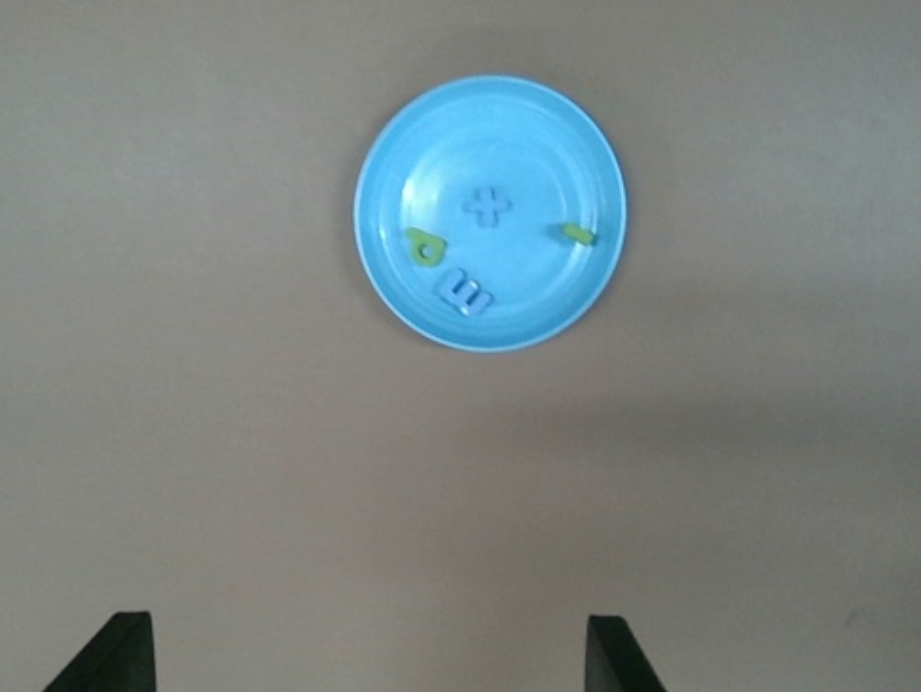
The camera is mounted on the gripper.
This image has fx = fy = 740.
How much more forward travel do the fingers need to be level with the blue plate located at (491, 205)? 40.9 cm.
sideways offset the blue plate located at (491, 205) vs gripper Right: 6.7 cm.
How far vertically does the blue plate located at (491, 205) sit from the gripper's forward line, in the gripper's own frame? Up: 15.9 cm.
